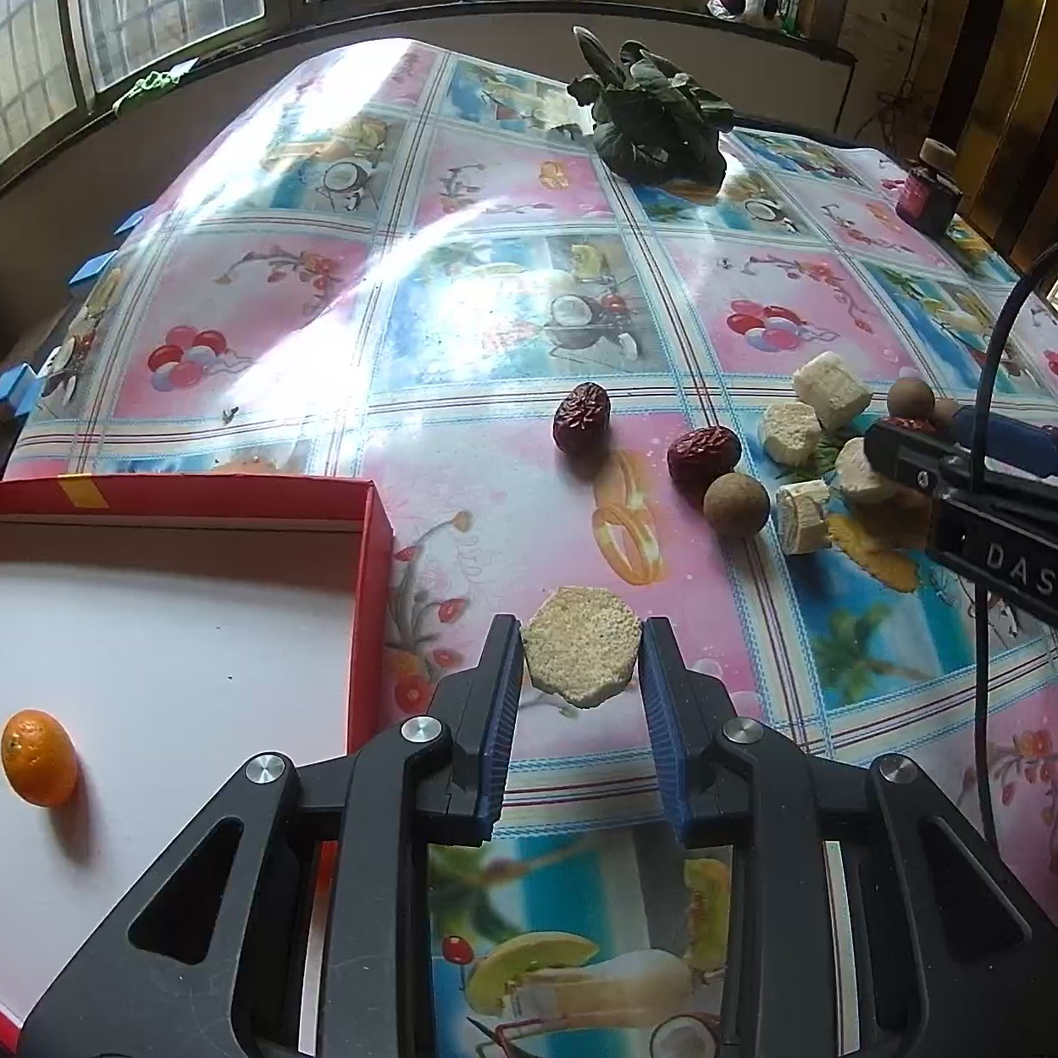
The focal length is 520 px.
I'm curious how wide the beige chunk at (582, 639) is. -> 2.5 centimeters
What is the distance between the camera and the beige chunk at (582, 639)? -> About 11.1 centimeters.
